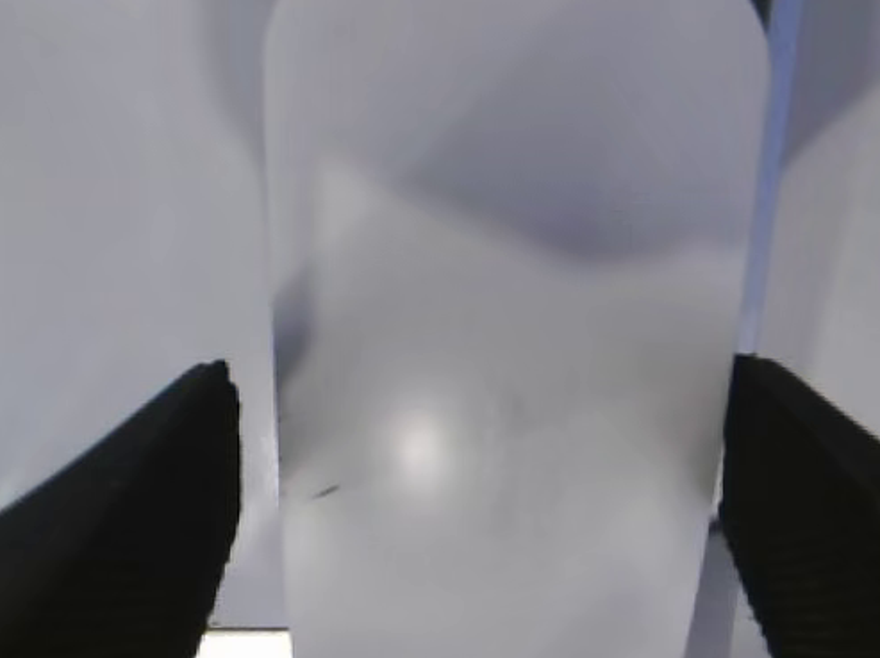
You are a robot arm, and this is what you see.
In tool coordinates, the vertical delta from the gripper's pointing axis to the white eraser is 0.025 m up.
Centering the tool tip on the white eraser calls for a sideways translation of 0.004 m right.
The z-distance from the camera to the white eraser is 0.111 m.
